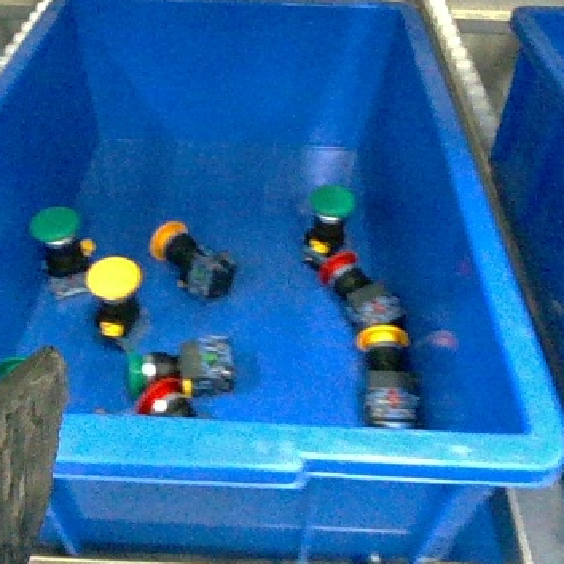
> Give me the fingertip distance to the yellow cap at 112,278.
[1] 0.242 meters [2] 0.416 meters
[2] 0.416 meters
